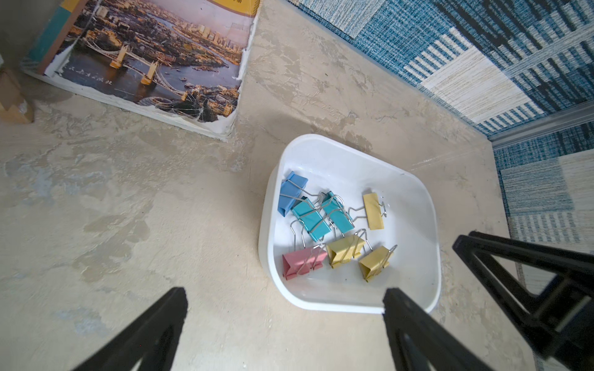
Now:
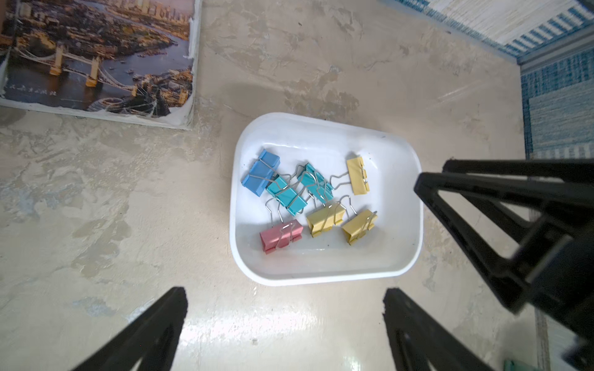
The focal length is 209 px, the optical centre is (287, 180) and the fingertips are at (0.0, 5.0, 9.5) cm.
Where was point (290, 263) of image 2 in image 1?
[311, 293]
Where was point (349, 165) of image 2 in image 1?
[365, 199]
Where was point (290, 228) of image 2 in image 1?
[317, 251]
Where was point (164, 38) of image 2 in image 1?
[218, 59]
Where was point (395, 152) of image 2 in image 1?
[410, 193]
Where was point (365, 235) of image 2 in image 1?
[380, 272]
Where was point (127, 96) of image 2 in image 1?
[176, 99]
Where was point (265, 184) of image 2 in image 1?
[292, 204]
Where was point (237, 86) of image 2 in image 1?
[272, 112]
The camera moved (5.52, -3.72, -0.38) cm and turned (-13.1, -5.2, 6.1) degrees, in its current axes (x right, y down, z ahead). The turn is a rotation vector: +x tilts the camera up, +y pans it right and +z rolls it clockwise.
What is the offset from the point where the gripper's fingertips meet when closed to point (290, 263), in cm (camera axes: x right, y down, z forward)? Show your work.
Match in image 1: (311, 293)
Lens distortion: small
Corrected for the turn = (311, 293) rotated by (13.1, 5.2, -6.1) degrees = (336, 235)
Parallax in x = 336 - 290 = 46 px
Pixels from centre = 336 - 287 = 49 px
Depth = (focal length · move right - pixels from centre · move ahead) / parallax = (209 · 5.52 - 49 · (-0.38)) / 46 = (1153.68 - (-18.62)) / 46 = 1172.3 / 46 = 25.5 cm
Right of the camera ≈ 0.4 cm
Down from the camera ≈ 9.5 cm
Offset = (right, down, depth) - fingertips = (0.4, 9.5, 25.5) - (0.0, 5.0, 9.5) = (0.4, 4.5, 16.0) cm
Between the fingers? no
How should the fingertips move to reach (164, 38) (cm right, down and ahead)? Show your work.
Match in image 1: (218, 59)
Lens distortion: small
Corrected for the turn = (218, 59) rotated by (13.1, 5.2, -6.1) degrees = (212, -1)
Parallax in x = 212 - 164 = 48 px
Pixels from centre = 212 - 287 = -75 px
Depth = (focal length · move right - pixels from centre · move ahead) / parallax = (209 · 5.52 - (-75) · (-0.38)) / 48 = (1153.68 - 28.5) / 48 = 1125.18 / 48 = 23.4 cm
Right of the camera ≈ -13.8 cm
Down from the camera ≈ -15.0 cm
Offset = (right, down, depth) - fingertips = (-13.8, -15.0, 23.4) - (0.0, 5.0, 9.5) = (-13.8, -20.0, 13.9) cm
Between the fingers? no
